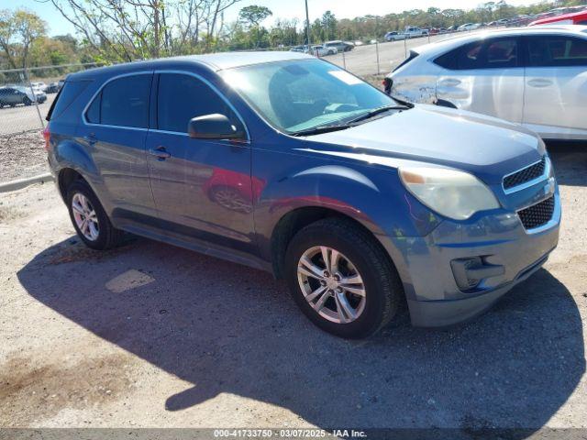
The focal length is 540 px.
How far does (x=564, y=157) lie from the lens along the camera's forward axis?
709 centimetres

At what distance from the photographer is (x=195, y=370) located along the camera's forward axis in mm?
3367

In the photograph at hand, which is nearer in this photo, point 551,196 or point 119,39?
point 551,196

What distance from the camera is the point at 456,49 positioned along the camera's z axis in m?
7.21

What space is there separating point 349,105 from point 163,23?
20.6ft

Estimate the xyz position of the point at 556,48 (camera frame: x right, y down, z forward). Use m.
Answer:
(3.20, -2.09, 6.54)

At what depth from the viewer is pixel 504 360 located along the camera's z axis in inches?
122

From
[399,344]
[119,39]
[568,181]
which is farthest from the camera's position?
[119,39]

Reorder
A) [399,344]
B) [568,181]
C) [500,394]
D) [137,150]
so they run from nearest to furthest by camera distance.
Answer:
1. [500,394]
2. [399,344]
3. [137,150]
4. [568,181]

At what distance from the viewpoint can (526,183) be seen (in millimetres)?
3242

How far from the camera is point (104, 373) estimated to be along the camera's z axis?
136 inches

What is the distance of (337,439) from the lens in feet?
8.70

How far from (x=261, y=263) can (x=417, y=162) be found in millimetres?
1373

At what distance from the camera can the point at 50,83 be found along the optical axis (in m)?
36.4

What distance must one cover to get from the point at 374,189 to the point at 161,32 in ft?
24.6

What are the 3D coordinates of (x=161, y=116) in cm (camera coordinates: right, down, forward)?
(-107, -84, 438)

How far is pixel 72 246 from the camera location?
19.4 ft

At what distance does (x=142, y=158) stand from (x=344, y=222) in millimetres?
2013

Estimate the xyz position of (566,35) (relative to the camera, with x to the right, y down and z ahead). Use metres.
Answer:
(3.26, -2.21, 6.41)

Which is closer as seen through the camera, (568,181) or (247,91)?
(247,91)

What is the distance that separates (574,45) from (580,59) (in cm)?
18

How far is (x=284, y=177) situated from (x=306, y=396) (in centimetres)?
135

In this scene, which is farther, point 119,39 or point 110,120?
point 119,39
